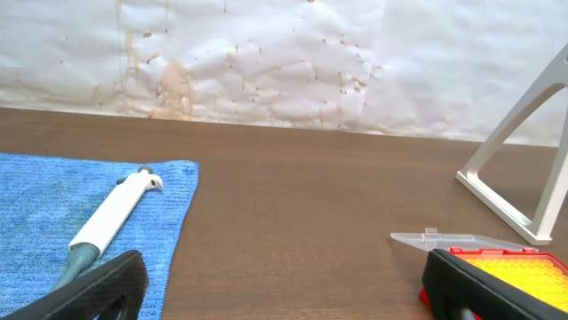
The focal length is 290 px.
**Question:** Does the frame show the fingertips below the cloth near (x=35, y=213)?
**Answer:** Yes.

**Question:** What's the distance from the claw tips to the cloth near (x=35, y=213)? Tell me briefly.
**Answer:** 35.8 centimetres from the fingertips.

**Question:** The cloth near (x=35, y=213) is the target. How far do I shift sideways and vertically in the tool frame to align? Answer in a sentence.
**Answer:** Aligning the claw with the cloth near (x=35, y=213) in the gripper frame takes 28.8 centimetres to the left and 12.4 centimetres down.

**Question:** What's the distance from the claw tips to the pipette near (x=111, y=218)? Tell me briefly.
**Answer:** 27.5 centimetres from the fingertips.

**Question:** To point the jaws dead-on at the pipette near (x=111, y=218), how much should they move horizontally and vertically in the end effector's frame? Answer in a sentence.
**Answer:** Move 18.9 centimetres to the left and 11.6 centimetres down.

